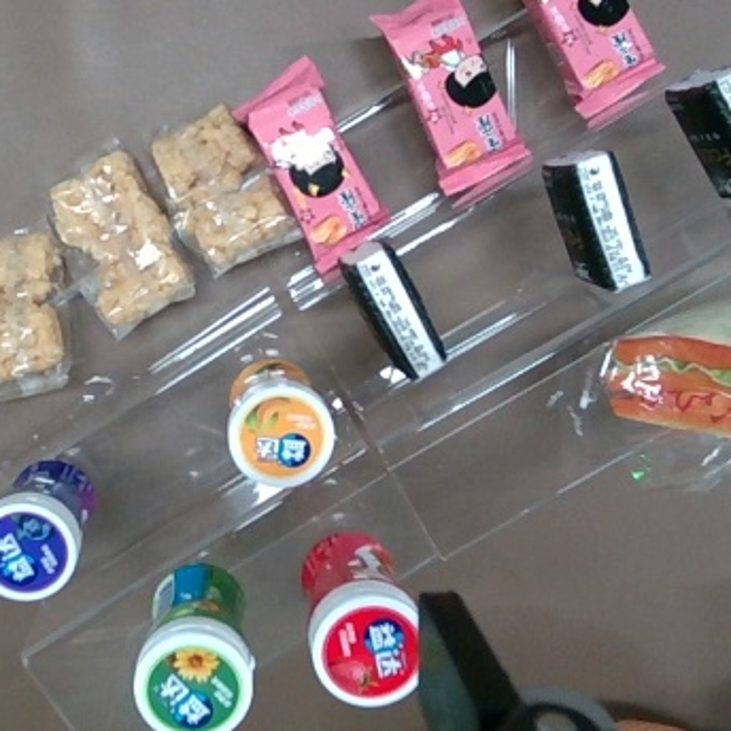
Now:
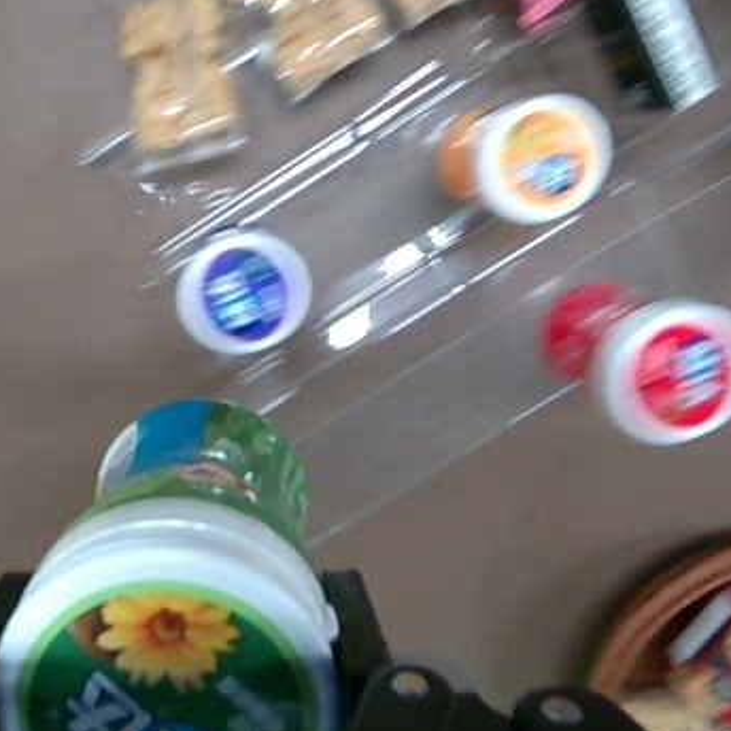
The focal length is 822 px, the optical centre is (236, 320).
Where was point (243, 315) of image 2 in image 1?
[22, 570]
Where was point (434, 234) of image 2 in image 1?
hidden
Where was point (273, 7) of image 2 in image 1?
[99, 254]
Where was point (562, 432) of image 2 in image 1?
hidden
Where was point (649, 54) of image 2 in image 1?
[387, 332]
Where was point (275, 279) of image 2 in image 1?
[51, 537]
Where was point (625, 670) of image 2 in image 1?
out of view
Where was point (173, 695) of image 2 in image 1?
out of view
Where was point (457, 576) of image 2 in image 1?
out of view
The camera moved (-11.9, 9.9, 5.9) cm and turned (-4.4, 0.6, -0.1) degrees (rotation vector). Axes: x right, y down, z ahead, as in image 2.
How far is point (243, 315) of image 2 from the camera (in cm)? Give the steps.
Same point in image 1: (22, 570)
Lens distortion: small
With the camera's turn undone = (22, 570) rotated by (4.4, -0.6, 0.1) degrees = (17, 503)
Disparity in x = 17 − 243 = -226 px
Pixels from centre = 17 − 236 = -219 px
Depth = (focal length × move right − pixels from centre × move ahead) ÷ disparity = (822 × (-11.9) − (-219) × 5.9) ÷ (-226) = (-9781.8 − (-1292.1)) ÷ (-226) = -8489.7 ÷ (-226) = 37.6 cm
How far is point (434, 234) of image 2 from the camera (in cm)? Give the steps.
Same point in image 1: hidden, so can't triangulate
Estimated depth ≈ 53.6 cm
